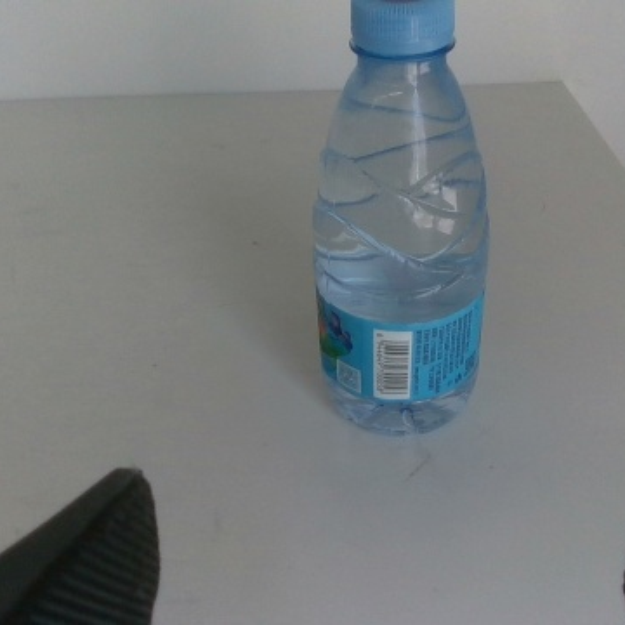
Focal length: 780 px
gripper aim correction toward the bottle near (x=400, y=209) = Right 0.7 centimetres and up 1.3 centimetres
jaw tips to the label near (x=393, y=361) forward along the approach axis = 16.3 centimetres
